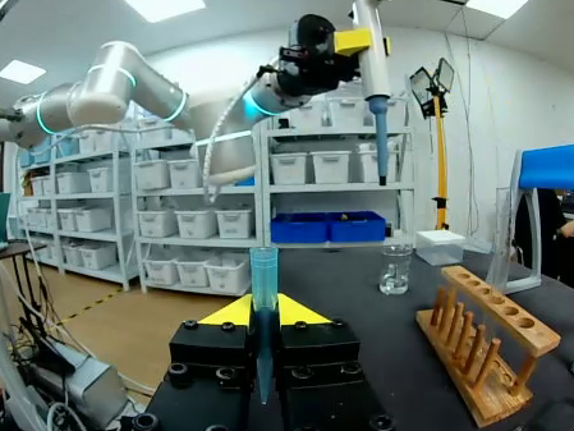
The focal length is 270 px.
**Is the spot at (x=358, y=15) or the spot at (x=402, y=115) the nearer one?**
The spot at (x=358, y=15).

**Next, the distance between the spot at (x=220, y=270) and the spot at (x=228, y=198). [m]**
0.72 meters.

**From the camera, how far is the spot at (x=96, y=187), in m?**
2.16 meters.

**From the camera's point of view, which is nearer: the spot at (x=220, y=270) or the spot at (x=228, y=198)?**
The spot at (x=220, y=270).

**Please tell me the depth of the spot at (x=408, y=212) as seen from the camera. [m]**
2.27 meters.

**Range to the spot at (x=72, y=7), in m?**
1.24 meters.

**Using depth, how far is the spot at (x=72, y=7) from the spot at (x=96, y=187), in m?**
1.83 meters.

